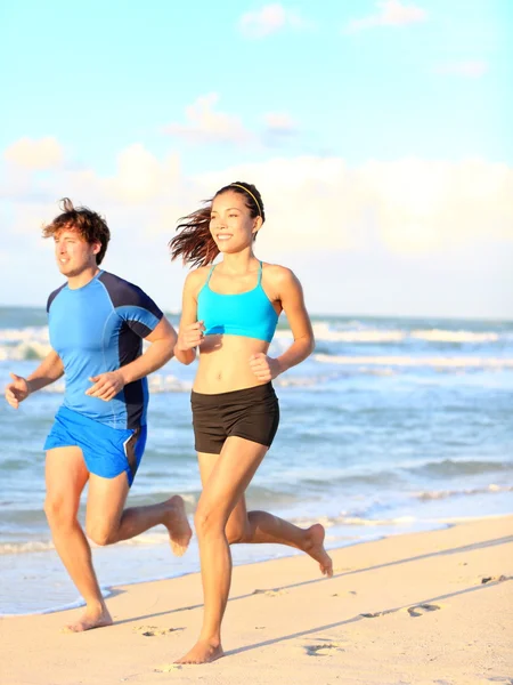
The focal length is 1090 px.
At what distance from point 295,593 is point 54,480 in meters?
1.58

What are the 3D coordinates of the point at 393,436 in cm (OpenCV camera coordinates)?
(167, 114, 1321)

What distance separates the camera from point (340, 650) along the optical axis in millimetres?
4387

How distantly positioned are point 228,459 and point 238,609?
1.37m

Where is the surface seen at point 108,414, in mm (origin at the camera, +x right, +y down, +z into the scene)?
(-668, 327, 4914)

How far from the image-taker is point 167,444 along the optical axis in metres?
11.5

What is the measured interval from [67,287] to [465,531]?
389 centimetres

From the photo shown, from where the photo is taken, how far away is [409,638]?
457 centimetres

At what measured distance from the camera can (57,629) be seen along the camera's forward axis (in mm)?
4918

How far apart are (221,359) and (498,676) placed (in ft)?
5.32

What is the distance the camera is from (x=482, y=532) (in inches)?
303

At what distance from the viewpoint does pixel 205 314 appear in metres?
4.57

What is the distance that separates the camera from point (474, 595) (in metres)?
5.51

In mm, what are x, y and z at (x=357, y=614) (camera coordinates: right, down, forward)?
(479, 1290, 5152)

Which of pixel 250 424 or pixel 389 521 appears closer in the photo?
pixel 250 424

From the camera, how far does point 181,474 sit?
984 cm

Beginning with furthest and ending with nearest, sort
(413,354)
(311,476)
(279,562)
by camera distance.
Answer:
1. (413,354)
2. (311,476)
3. (279,562)

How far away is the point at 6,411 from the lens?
14375 millimetres

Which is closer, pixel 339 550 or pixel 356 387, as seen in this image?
pixel 339 550

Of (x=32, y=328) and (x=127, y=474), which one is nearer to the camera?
(x=127, y=474)

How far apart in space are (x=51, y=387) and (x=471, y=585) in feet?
44.4

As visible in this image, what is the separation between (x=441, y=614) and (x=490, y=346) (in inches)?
1749

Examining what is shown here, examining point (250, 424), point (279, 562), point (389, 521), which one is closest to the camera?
point (250, 424)
